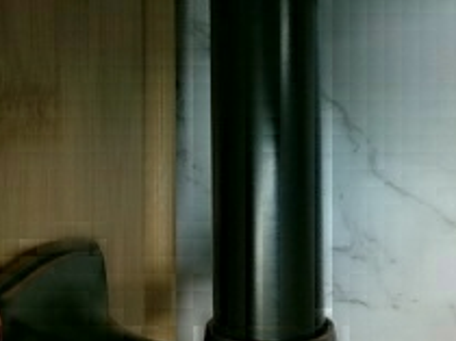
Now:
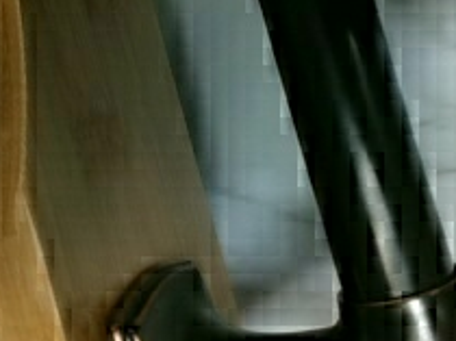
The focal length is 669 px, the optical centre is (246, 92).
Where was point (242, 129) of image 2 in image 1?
[425, 127]
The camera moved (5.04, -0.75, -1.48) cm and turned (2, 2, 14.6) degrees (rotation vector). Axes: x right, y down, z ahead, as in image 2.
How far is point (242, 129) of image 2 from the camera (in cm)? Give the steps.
Same point in image 1: (425, 127)
Lens distortion: small
Corrected for the turn = (425, 127) rotated by (-2, -2, -14.6) degrees = (407, 107)
Parallax in x = 407 - 242 = 165 px
Pixels from centre = 407 - 246 = 161 px
Depth = (focal length * move right - pixels from centre * move ahead) / parallax = (669 * 5.04 - 161 * (-1.48)) / 165 = (3371.76 - (-238.28)) / 165 = 3610.04 / 165 = 21.9 cm
